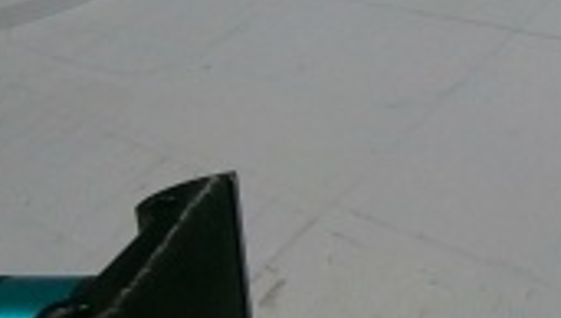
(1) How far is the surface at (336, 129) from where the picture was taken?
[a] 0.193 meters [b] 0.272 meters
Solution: [b] 0.272 meters
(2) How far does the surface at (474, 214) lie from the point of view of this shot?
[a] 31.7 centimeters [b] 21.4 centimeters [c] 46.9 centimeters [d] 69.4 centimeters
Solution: [b] 21.4 centimeters
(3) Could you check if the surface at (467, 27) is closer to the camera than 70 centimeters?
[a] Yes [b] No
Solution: [a] Yes
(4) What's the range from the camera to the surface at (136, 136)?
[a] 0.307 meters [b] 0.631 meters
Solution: [a] 0.307 meters
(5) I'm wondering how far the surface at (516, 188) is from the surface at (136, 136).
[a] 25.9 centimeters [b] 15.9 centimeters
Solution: [b] 15.9 centimeters
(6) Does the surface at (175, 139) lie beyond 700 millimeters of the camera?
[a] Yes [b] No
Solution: [b] No
